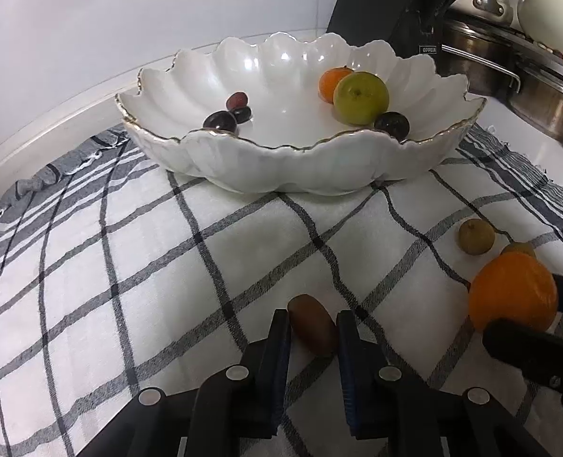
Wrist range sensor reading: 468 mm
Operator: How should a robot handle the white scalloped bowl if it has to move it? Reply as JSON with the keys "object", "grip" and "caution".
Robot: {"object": "white scalloped bowl", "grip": "hold it firmly but gently and keep it level", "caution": "avoid knocking the wavy rim, and do not tip out the contents"}
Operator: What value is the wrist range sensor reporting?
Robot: 468 mm
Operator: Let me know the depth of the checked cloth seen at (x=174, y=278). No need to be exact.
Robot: 15 centimeters
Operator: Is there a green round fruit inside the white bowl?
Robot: Yes, there is.
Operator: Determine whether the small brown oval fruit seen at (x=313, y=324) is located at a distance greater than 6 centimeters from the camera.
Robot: Yep
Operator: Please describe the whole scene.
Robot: A white bowl with a wavy, gold-edged rim sits on a black-and-white checked cloth, with a few fruit-like items inside it. In front of it, black gripper fingers are around a small brown oval item, and more round items lie on the right. Shiny metal pots can be seen in the background at the upper right.
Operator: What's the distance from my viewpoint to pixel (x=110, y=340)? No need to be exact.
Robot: 13 centimeters
